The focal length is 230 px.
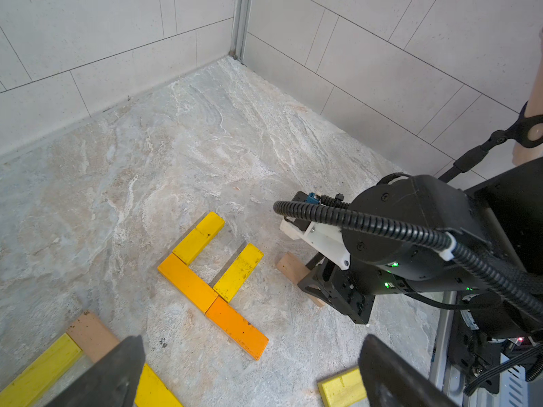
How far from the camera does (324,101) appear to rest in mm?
671

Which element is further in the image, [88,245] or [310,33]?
[310,33]

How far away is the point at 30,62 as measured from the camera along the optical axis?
32.2cm

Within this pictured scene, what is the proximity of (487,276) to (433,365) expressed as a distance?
1.040 ft

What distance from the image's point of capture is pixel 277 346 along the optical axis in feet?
0.995

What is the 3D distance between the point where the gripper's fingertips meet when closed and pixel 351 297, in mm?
187

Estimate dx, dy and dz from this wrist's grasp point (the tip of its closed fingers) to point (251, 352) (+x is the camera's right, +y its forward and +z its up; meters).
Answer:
(-0.017, 0.187, -0.122)

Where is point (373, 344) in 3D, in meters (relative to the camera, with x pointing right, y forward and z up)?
(0.038, 0.087, -0.049)

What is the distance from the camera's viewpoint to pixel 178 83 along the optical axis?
1.755ft

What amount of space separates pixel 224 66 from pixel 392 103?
44.3 centimetres

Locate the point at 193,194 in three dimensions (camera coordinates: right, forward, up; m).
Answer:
(-0.138, 0.389, 0.014)

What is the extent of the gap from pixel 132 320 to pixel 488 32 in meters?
0.734

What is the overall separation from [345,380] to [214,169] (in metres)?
0.369

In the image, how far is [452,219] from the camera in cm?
13.8

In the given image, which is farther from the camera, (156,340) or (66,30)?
(66,30)

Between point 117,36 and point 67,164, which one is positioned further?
point 117,36

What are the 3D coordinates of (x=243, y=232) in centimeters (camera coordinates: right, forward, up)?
(-4.9, 37.7, -4.7)

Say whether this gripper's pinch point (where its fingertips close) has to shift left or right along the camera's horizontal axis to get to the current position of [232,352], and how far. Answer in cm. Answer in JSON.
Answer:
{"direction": "left", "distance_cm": 4.3}

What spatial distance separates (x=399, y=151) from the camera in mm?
649

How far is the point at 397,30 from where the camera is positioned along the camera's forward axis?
1.697ft

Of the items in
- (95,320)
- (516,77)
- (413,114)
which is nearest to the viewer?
(95,320)

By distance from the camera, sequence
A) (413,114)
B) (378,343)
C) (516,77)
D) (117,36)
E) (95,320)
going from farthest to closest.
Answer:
(413,114) → (516,77) → (117,36) → (95,320) → (378,343)

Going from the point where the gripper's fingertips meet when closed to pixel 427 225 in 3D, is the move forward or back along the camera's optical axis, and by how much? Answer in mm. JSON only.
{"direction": "forward", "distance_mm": 43}

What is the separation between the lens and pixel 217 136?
1.569 feet

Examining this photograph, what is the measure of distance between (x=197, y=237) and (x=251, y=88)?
0.429m

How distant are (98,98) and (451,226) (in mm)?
574

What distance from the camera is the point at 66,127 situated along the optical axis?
15.51 inches
